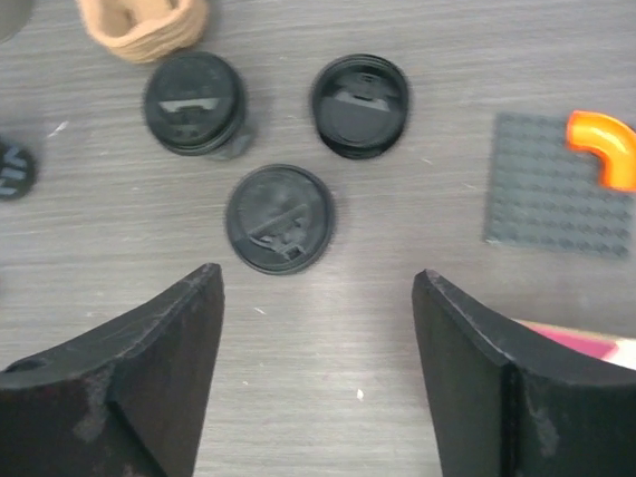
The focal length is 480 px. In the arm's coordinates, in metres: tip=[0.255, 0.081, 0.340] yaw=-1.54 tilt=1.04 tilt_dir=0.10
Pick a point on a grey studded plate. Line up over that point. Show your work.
Grey studded plate: at (557, 185)
Going straight down, the gripper lands at: (361, 292)
Gap right in the image ≈ 0.185 m
Gap up in the image ≈ 0.097 m
Image right, in the arm's axes = (cos(yaw), sin(yaw)) = (cos(-1.54), sin(-1.54)) = (0.031, -1.000)
Image up, in the arm's axes = (-sin(yaw), cos(yaw)) = (1.000, 0.031)
Move = gap right × image right + gap up × image up = 0.185 × (0.031, -1.000) + 0.097 × (1.000, 0.031) = (0.103, -0.182) m
New position = tip + move = (0.255, 0.081) + (0.103, -0.182) = (0.358, -0.101) m
Distance to move = √(0.103² + (-0.182)²) = 0.209 m
Lined up before moving (within 0.02 m)? 0.209 ≥ 0.02, so no
